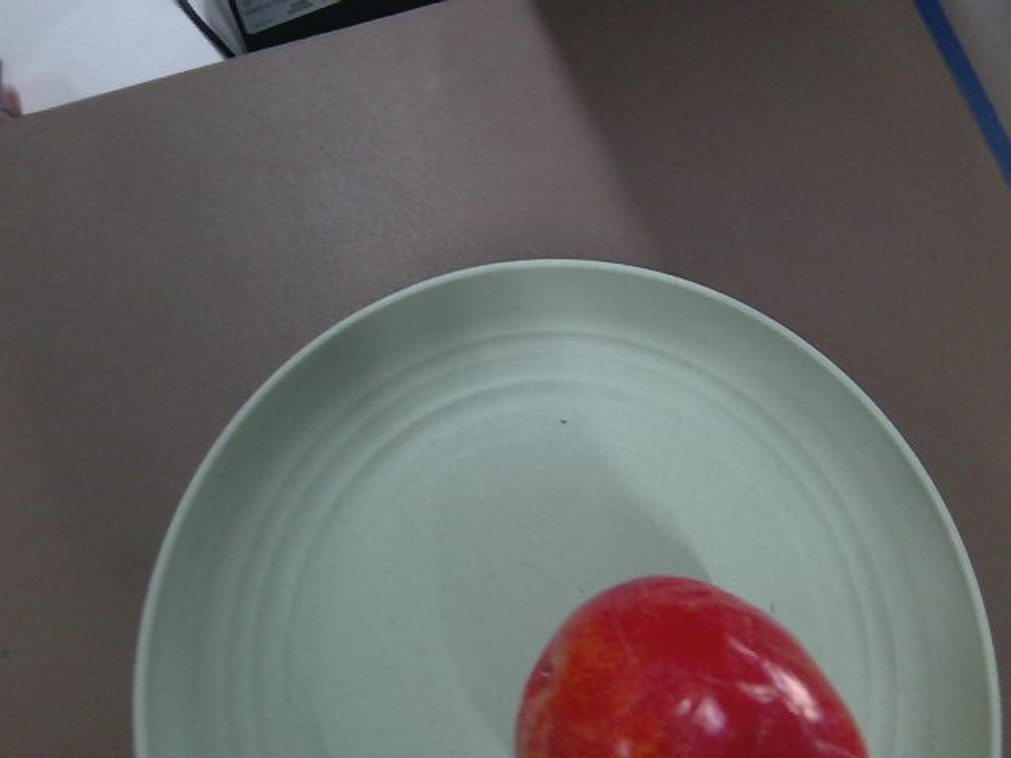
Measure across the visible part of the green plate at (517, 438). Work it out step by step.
Physical size ≈ 23.2 cm
Edge pixels: (179, 509), (945, 509)
Size in the image = 945 − 179 = 766 px
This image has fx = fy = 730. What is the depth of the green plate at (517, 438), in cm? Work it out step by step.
Distance from the camera = focal length × physical size ÷ size in the image = 730 × 23.2 ÷ 766 = 22.1 cm
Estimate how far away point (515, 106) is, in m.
0.279
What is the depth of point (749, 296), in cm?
26.2
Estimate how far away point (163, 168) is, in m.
0.265
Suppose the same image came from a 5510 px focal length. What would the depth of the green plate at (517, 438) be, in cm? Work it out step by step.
Distance from the camera = focal length × physical size ÷ size in the image = 5510 × 23.2 ÷ 766 = 166.9 cm
